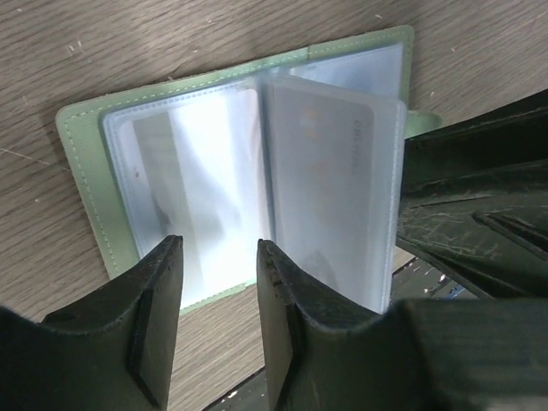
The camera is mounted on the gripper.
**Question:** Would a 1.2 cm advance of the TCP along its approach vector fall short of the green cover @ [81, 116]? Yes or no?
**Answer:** Yes

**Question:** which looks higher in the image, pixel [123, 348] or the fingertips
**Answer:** In the image, the fingertips appear higher than pixel [123, 348].

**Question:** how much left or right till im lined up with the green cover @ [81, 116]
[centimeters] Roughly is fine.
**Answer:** About 5 cm left.

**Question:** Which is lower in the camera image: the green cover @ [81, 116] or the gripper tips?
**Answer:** The gripper tips are lower in the camera image.

